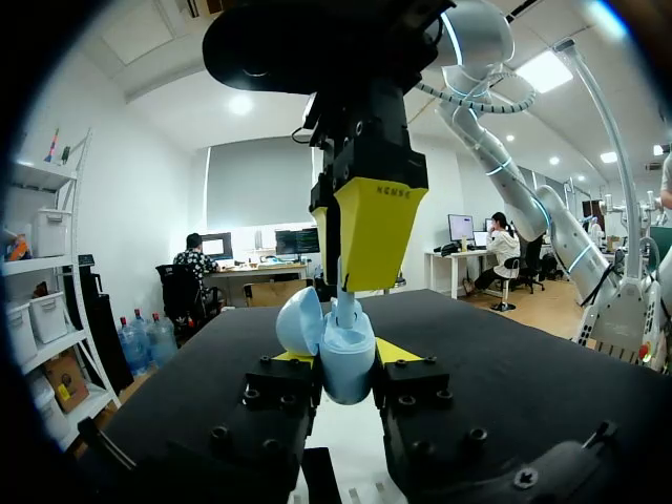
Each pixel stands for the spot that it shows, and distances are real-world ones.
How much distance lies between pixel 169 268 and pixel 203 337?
1662 millimetres

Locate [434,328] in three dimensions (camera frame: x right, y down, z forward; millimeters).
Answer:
(175, 143, 401)

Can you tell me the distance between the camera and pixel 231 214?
8.641 ft

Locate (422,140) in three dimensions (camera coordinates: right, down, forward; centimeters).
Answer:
(112.4, -171.7, 281.6)

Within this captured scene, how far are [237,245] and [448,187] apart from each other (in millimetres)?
3080

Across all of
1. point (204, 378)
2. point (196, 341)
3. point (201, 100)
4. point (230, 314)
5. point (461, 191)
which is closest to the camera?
point (204, 378)

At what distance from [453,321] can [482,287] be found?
257.4 cm

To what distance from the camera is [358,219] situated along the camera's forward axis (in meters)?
0.07

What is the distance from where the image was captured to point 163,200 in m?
1.88

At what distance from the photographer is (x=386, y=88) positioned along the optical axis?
0.07 meters

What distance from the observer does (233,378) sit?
253 mm

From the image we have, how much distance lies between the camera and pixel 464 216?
2.74m

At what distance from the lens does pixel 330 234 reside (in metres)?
0.10

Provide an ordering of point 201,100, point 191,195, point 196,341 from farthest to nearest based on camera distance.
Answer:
point 191,195 → point 201,100 → point 196,341

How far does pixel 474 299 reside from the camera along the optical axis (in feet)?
9.11

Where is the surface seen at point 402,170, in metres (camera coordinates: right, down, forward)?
(0.018, -0.027, 0.064)

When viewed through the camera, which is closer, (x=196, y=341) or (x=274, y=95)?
(x=196, y=341)

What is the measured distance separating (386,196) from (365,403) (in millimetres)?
223

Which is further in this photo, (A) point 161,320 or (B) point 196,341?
(A) point 161,320

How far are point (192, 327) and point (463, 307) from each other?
207.3 cm

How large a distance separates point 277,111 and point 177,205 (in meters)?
1.72

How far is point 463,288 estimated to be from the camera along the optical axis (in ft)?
10.02

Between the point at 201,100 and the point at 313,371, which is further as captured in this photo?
the point at 201,100
